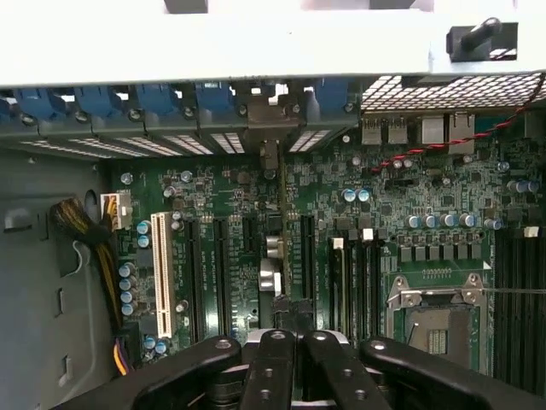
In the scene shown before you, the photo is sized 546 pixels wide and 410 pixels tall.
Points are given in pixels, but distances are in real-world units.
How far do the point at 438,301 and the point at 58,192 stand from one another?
0.259m

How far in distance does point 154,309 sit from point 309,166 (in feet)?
0.491

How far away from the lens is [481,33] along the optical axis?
8.3 centimetres

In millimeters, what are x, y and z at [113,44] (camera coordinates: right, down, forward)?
(-40, -42, 84)

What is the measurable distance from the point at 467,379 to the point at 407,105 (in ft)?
0.501

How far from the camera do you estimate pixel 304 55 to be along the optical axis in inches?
3.41

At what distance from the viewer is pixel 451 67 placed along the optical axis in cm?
8.9

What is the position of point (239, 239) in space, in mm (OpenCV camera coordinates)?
(-23, 22, 239)

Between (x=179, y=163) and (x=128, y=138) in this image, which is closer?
(x=128, y=138)

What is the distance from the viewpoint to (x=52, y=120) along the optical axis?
122mm

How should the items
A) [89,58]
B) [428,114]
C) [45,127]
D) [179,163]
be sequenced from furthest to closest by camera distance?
[179,163] > [428,114] > [45,127] > [89,58]

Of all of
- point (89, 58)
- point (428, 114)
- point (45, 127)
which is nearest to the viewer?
point (89, 58)

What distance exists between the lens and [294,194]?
0.785ft

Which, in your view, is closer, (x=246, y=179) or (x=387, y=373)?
(x=387, y=373)

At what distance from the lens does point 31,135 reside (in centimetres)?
12.8

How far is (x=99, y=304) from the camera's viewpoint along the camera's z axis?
0.222 meters

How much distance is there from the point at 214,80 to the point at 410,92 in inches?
4.57

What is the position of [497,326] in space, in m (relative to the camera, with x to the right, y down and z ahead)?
(0.168, 0.087, 0.247)

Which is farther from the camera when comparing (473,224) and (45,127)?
(473,224)

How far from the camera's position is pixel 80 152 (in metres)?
0.183

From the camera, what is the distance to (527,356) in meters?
0.250

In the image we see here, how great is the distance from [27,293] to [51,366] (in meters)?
0.045

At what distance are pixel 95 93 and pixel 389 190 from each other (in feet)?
0.638
